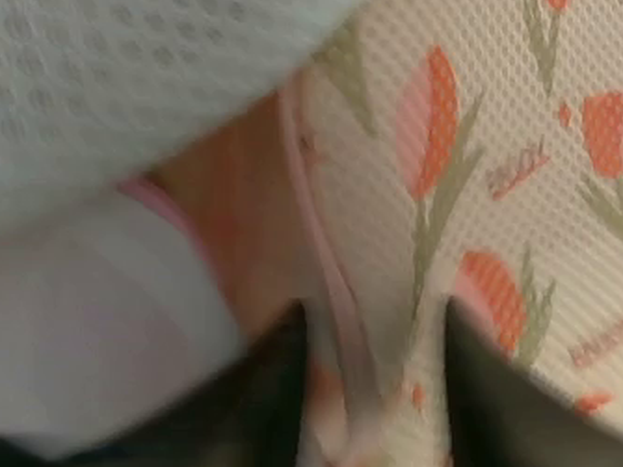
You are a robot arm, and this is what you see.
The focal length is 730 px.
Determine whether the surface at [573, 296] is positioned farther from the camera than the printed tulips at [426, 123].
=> yes
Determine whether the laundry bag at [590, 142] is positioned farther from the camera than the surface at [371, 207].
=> yes
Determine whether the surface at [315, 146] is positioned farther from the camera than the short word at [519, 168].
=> no
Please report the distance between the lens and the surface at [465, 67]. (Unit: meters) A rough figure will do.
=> about 0.16 meters
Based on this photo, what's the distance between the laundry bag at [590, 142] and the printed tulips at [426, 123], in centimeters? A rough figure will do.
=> about 5 centimeters
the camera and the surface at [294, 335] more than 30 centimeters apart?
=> no
